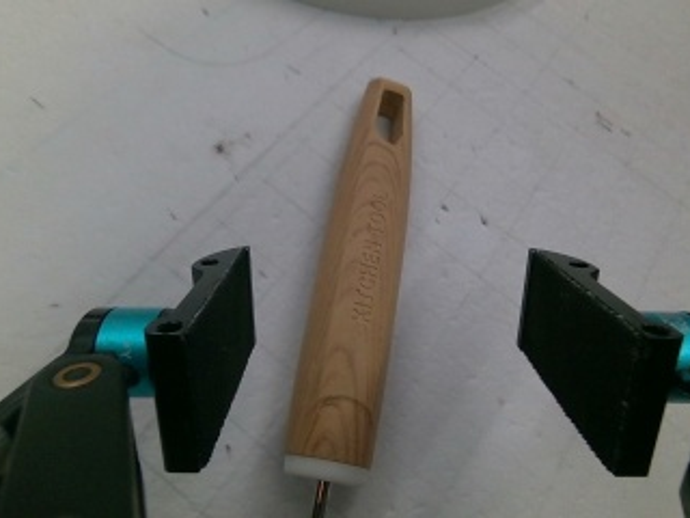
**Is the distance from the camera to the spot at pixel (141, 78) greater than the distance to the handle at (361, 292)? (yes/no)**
Yes

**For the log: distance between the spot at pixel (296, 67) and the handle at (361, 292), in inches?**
3.6 in

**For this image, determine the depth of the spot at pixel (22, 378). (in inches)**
4.6 in

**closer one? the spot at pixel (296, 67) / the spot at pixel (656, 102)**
The spot at pixel (296, 67)

